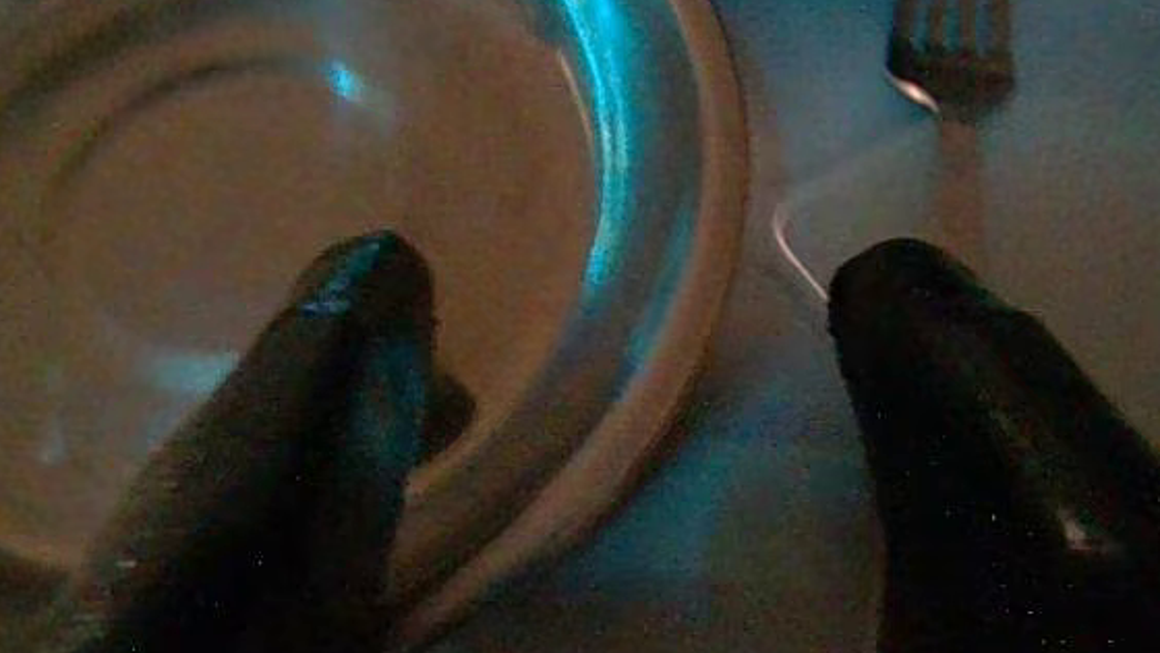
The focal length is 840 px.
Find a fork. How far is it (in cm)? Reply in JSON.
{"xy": [947, 50], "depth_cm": 14.8}
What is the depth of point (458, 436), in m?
0.11
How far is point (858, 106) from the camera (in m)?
0.15
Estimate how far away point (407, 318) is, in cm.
9.4
